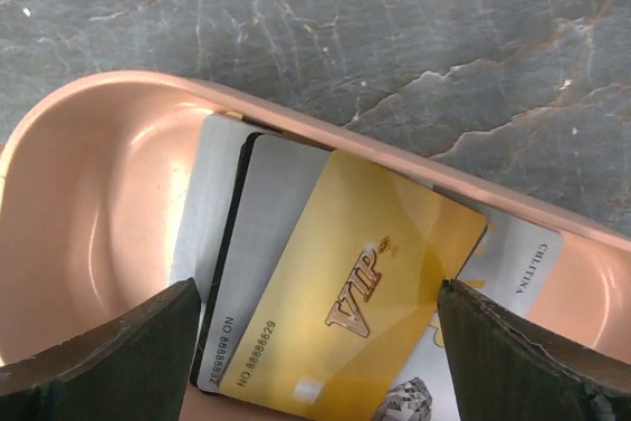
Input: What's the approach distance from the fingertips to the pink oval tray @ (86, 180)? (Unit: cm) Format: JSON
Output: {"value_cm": 2.2}
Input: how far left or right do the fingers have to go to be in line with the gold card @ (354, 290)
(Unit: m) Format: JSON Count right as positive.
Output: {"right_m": 0.011}
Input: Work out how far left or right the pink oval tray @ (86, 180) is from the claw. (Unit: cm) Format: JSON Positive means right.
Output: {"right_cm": -6.9}
